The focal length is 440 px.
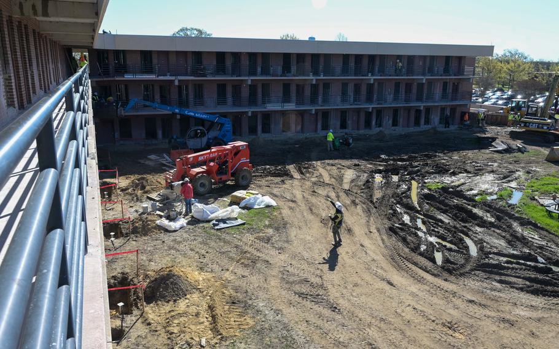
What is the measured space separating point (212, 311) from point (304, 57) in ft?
105

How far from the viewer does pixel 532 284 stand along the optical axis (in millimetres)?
14000

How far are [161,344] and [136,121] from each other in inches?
1059

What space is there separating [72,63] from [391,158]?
962 inches

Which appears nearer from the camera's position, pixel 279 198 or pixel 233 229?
pixel 233 229

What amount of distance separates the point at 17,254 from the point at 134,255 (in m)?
14.7

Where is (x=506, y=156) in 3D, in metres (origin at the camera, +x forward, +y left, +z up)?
(33.31, -17.35, 1.34)

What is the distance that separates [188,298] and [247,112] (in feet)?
88.5

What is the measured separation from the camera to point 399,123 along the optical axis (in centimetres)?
4581

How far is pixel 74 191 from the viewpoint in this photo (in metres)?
2.67

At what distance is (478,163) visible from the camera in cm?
3059

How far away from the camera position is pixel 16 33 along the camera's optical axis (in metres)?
9.30

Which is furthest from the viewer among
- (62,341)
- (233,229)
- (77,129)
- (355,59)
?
(355,59)

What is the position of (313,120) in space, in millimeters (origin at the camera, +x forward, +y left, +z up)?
(41812, -3271, 5216)

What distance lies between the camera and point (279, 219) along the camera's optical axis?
18.8 m

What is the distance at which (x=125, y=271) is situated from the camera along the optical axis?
538 inches

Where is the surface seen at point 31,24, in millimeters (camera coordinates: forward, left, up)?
(11094, 6309, 3823)

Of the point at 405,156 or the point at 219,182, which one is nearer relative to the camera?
the point at 219,182

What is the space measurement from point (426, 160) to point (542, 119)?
15444 millimetres

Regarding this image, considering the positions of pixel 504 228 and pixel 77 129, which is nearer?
pixel 77 129

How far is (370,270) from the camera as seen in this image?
48.0ft

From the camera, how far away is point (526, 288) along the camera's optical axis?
13.9m

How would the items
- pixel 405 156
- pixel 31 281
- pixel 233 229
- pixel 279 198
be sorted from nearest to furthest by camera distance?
pixel 31 281 → pixel 233 229 → pixel 279 198 → pixel 405 156
